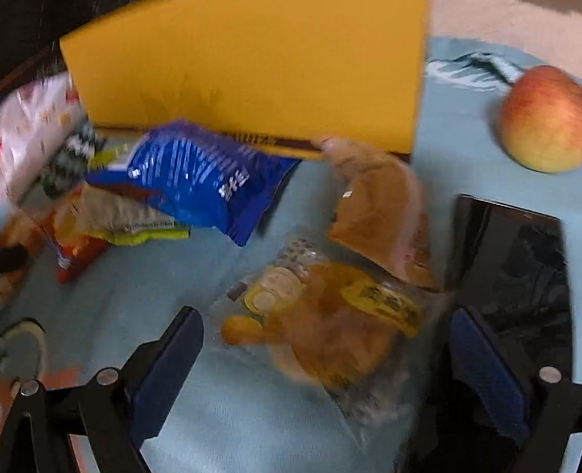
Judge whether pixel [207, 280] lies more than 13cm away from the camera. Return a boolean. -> true
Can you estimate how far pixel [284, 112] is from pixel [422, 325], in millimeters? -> 138mm
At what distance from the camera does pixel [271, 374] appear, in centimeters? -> 13.1cm
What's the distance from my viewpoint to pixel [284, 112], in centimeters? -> 17.8cm
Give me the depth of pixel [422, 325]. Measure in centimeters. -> 12.8cm
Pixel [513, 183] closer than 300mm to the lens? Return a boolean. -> true
